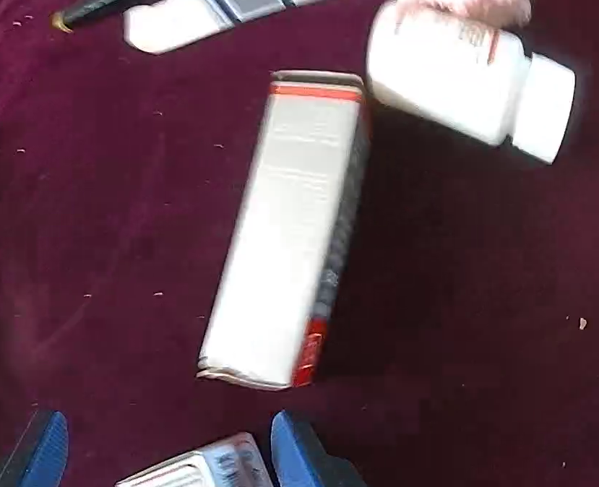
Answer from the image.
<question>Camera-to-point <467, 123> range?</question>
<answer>11.9 cm</answer>
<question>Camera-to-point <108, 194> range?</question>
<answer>18.1 cm</answer>
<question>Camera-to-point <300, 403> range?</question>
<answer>13.8 cm</answer>
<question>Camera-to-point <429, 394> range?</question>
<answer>12.7 cm</answer>
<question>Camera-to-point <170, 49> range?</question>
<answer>18.6 cm</answer>
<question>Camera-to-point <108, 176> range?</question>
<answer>18.3 cm</answer>
